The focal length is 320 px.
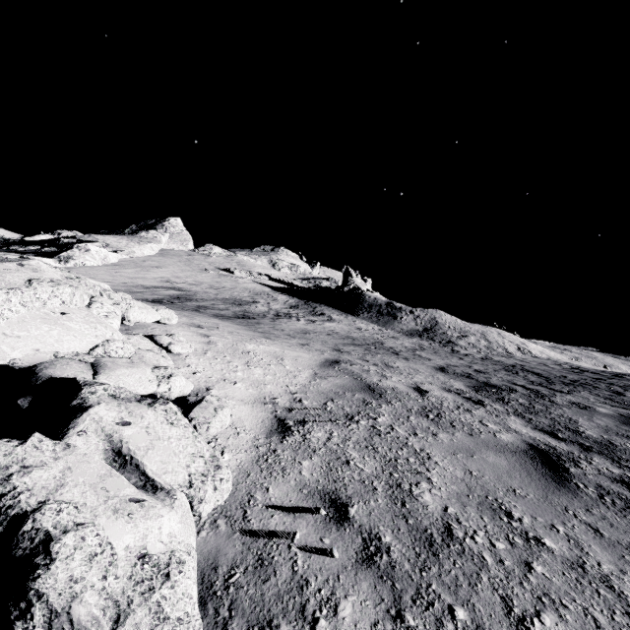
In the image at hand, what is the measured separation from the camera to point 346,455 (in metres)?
3.20

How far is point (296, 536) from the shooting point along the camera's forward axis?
2.02 meters

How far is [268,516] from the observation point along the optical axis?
2248mm

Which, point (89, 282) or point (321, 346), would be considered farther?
point (321, 346)

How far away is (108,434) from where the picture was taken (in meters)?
2.01

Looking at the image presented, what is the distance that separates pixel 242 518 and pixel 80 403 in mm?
1361

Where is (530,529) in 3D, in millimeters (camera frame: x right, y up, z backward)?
(1684, -1677, -2467)

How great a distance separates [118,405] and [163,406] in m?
0.29

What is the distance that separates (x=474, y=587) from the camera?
74.7 inches

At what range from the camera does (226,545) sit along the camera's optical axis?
196cm

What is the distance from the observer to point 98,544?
1.40 metres

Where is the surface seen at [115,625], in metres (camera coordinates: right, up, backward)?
(-0.81, -1.26, -1.27)

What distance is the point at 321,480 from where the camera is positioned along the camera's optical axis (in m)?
2.73

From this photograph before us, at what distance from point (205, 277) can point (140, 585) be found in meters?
33.9

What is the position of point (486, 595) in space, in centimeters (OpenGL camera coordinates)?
(101, -165, -186)

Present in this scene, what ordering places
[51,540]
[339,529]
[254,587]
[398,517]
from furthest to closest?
[398,517] → [339,529] → [254,587] → [51,540]

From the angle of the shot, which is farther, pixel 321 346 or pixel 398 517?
pixel 321 346

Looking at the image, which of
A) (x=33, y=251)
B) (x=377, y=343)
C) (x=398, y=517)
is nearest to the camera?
(x=398, y=517)

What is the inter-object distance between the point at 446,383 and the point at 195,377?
5.61 m

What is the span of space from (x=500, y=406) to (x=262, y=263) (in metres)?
50.1

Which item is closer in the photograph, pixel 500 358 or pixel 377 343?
pixel 377 343

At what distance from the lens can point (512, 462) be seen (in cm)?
351

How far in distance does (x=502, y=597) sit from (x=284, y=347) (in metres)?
5.71
